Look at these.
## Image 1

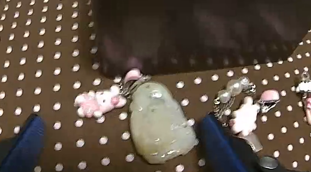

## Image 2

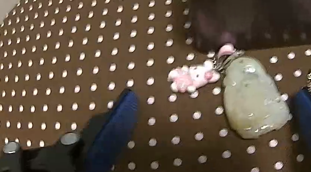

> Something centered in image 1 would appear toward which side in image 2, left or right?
Right
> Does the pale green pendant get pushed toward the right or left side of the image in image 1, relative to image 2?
Left
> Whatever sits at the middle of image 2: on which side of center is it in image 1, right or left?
Left
